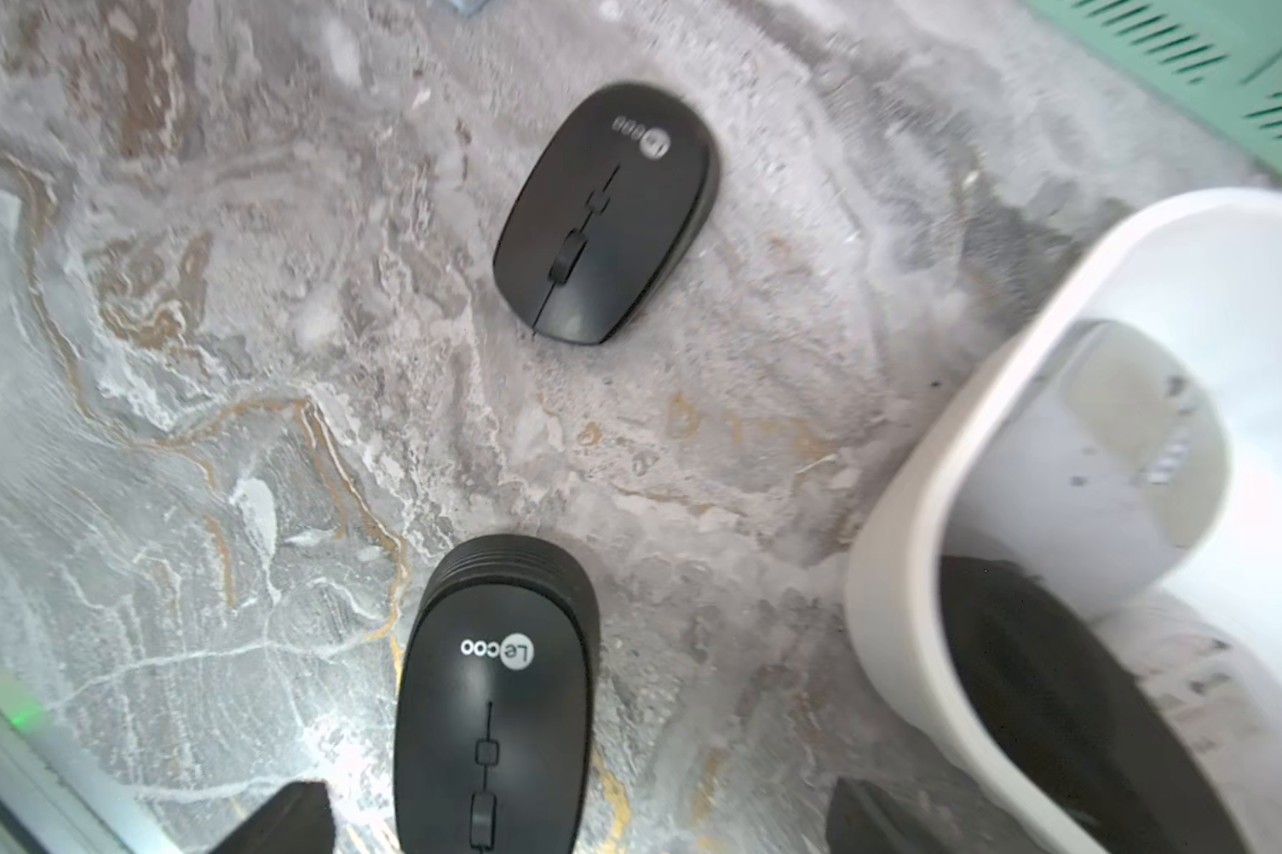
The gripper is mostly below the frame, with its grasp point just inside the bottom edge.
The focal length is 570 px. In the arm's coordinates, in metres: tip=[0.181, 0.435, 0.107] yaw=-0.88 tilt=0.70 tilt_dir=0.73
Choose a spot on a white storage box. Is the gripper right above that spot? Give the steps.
White storage box: pixel (1233, 273)
Going straight down, the gripper lands at: (594, 734)
Gap right in the image ≈ 0.189 m
Gap up in the image ≈ 0.125 m
Image right, in the arm's axes = (cos(yaw), sin(yaw)) = (cos(-0.88), sin(-0.88)) = (0.637, -0.771)
Image up, in the arm's axes = (-sin(yaw), cos(yaw)) = (0.771, 0.637)
Move = gap right · image right + gap up · image up = 0.189 · (0.637, -0.771) + 0.125 · (0.771, 0.637) = (0.217, -0.066) m
Target = tip + move = (0.181, 0.435) + (0.217, -0.066) = (0.398, 0.369) m
Distance to move = √(0.217² + (-0.066)²) = 0.227 m
Lined up (within 0.02 m)? 0.227 ≥ 0.02, so no
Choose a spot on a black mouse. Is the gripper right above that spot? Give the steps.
Black mouse: pixel (614, 203)
Going straight down, the gripper lands at: (594, 734)
Gap right in the image ≈ 0.006 m
Gap up in the image ≈ 0.161 m
Image right, in the arm's axes = (cos(yaw), sin(yaw)) = (cos(-0.88), sin(-0.88)) = (0.637, -0.771)
Image up, in the arm's axes = (-sin(yaw), cos(yaw)) = (0.771, 0.637)
Move = gap right · image right + gap up · image up = 0.006 · (0.637, -0.771) + 0.161 · (0.771, 0.637) = (0.128, 0.098) m
Target = tip + move = (0.181, 0.435) + (0.128, 0.098) = (0.309, 0.533) m
Distance to move = √(0.128² + 0.098²) = 0.161 m
Lined up (within 0.02 m)? 0.161 ≥ 0.02, so no
